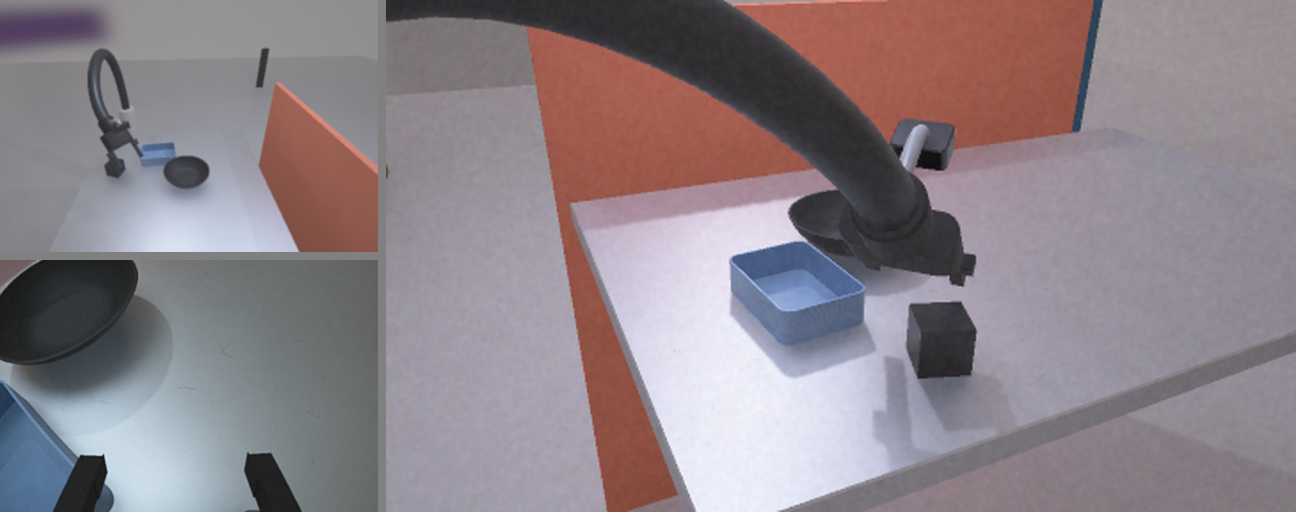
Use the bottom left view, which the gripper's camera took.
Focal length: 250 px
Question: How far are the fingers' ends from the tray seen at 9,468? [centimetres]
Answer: 15.5 centimetres

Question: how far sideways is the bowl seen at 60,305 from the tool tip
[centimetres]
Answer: left by 12.9 centimetres

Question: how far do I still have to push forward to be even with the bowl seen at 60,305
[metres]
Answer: 0.173 metres

